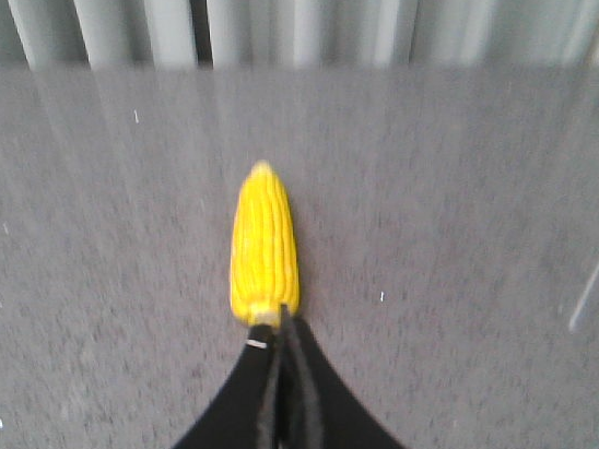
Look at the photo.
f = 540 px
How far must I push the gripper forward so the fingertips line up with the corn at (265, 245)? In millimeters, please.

About 271 millimeters

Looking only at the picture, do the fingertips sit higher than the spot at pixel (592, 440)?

Yes

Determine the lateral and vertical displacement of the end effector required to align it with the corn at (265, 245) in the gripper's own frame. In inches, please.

0.4 inches to the left / 3.6 inches down

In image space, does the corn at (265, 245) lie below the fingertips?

No

